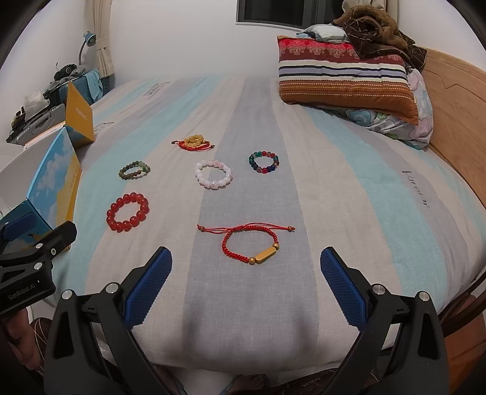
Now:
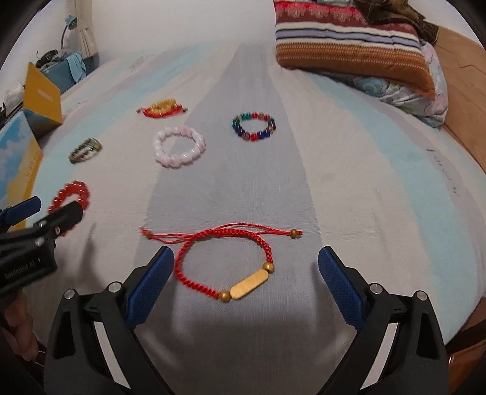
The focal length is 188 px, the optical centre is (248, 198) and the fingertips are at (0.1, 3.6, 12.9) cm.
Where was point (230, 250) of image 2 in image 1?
[253, 237]
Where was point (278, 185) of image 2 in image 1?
[280, 201]
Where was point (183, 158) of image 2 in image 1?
[220, 183]
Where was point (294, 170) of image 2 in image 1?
[291, 192]
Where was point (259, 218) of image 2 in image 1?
[269, 220]
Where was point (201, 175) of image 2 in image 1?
[232, 194]
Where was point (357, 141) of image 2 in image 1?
[338, 171]
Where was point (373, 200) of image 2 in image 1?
[344, 211]
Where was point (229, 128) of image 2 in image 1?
[247, 163]
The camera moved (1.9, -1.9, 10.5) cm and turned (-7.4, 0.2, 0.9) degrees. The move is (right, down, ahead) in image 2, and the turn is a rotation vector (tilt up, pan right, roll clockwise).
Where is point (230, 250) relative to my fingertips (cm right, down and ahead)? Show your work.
Match in image 1: (253, 237)
Lens distortion: small
Corrected for the turn = (253, 237) rotated by (7.4, -0.2, -0.9) degrees = (253, 212)
Disparity in y = 212 - 250 = -38 px
Pixels from centre = 212 - 198 = 14 px
Depth = (focal length * move down - pixels from centre * move ahead) / disparity = (188 * (-1.9) - 14 * 10.5) / (-38) = (-357.2 - 147) / (-38) = -504.2 / (-38) = 13.3 cm
Right of the camera ≈ -1.3 cm
Down from the camera ≈ 3.9 cm
Offset = (right, down, depth) - fingertips = (-1.3, 3.9, 13.3) - (0.1, 3.6, 12.9) = (-1.4, 0.3, 0.4) cm
Between the fingers? yes
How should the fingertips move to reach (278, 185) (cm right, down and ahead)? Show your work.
Match in image 1: (280, 201)
Lens distortion: small
Corrected for the turn = (280, 201) rotated by (7.4, -0.2, -0.9) degrees = (279, 176)
Disparity in y = 176 - 185 = -9 px, too small to triangulate
Estimated depth ≈ 17.3 cm
Right of the camera = (x - centre x) * depth / focal length = (278 - 248) * 17.3 / 188 = 2.8 cm
Down from the camera = (y - centre y) * depth / focal length = (185 - 198) * 17.3 / 188 = -1.2 cm
Offset = (right, down, depth) - fingertips = (2.8, -1.2, 17.3) - (0.1, 3.6, 12.9) = (2.7, -4.8, 4.4) cm
Between the fingers? no
